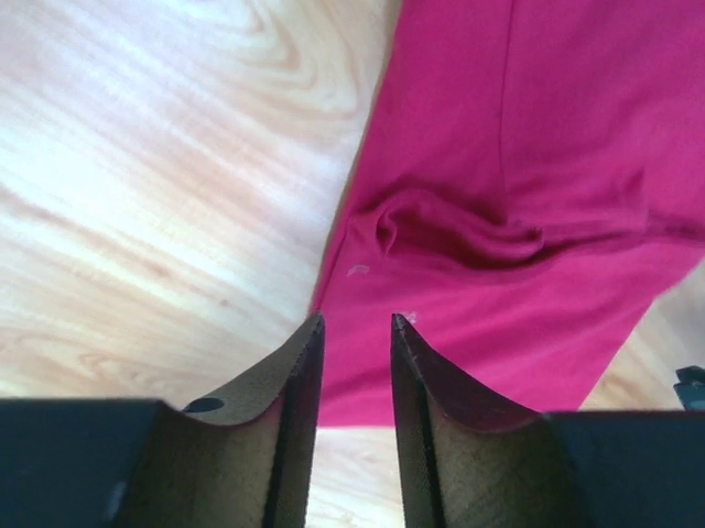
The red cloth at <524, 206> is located 11.9 cm from the end effector's fingertips.
